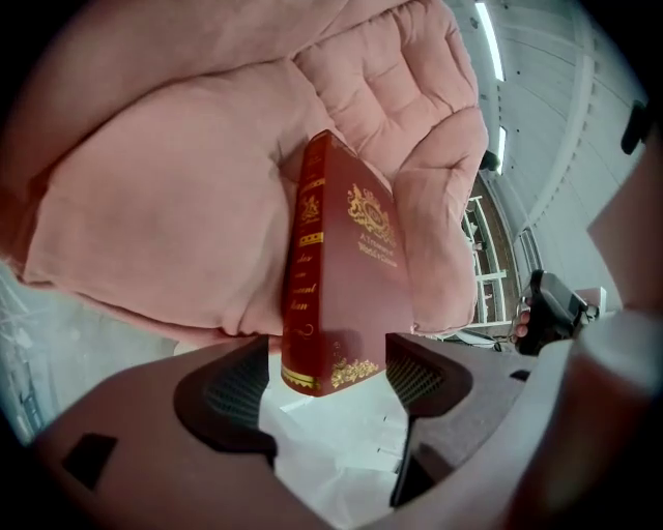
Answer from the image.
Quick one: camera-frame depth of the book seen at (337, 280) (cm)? 11.3 cm.
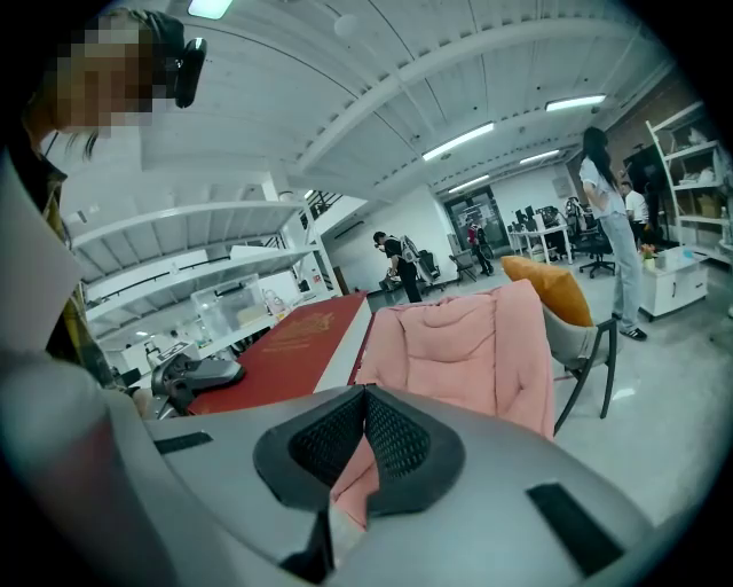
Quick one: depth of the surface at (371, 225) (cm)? 491.4 cm.
